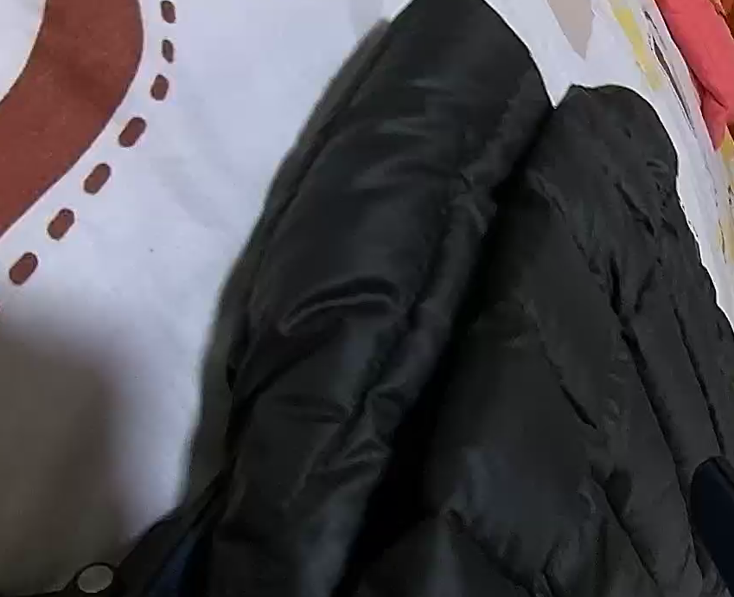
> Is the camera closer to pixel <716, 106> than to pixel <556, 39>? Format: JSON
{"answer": false}
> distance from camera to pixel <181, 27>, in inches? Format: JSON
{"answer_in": 4.4}
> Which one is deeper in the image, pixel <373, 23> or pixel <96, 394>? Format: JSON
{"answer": "pixel <373, 23>"}
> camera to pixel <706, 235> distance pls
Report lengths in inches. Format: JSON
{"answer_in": 28.1}
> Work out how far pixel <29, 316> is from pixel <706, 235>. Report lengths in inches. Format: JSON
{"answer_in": 34.4}
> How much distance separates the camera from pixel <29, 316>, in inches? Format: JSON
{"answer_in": 3.2}
